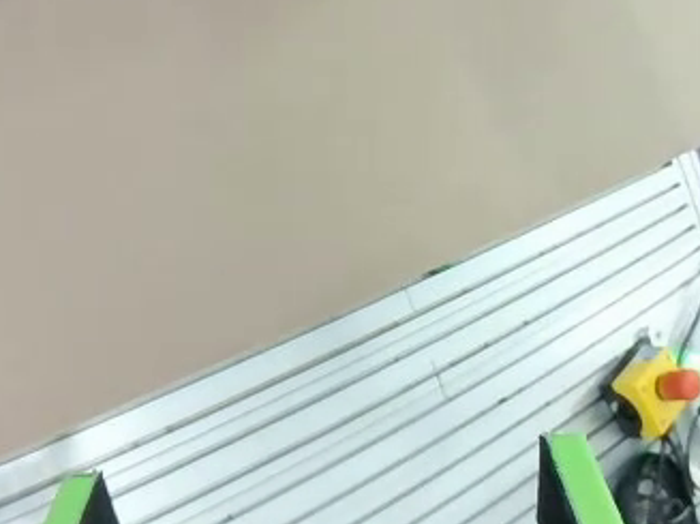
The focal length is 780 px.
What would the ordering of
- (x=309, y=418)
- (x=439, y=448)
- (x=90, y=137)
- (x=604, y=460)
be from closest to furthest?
(x=90, y=137) < (x=309, y=418) < (x=439, y=448) < (x=604, y=460)

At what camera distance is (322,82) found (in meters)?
0.567

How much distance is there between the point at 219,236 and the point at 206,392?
178 millimetres

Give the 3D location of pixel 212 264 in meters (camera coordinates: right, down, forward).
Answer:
(-0.090, 0.002, 0.508)

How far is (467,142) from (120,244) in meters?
0.297

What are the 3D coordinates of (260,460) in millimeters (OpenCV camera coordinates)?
(-76, 170, 649)

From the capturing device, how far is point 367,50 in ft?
1.941

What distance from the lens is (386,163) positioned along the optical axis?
23.04 inches

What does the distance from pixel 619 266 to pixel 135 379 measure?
626 millimetres

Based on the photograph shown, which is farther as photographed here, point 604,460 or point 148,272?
point 604,460

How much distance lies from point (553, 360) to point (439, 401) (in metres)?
0.157

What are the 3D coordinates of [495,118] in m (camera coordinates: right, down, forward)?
(0.124, -0.121, 0.647)

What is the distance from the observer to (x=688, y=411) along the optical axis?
87.7cm

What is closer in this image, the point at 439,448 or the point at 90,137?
the point at 90,137

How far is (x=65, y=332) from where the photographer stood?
0.454 metres

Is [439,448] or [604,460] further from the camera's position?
[604,460]

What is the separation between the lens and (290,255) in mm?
536

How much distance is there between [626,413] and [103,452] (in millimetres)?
576

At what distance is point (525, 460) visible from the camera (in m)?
0.789

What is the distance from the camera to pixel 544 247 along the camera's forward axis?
839mm

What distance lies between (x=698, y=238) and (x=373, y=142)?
23.84 inches

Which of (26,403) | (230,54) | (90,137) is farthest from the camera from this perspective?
(230,54)

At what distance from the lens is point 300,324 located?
534mm
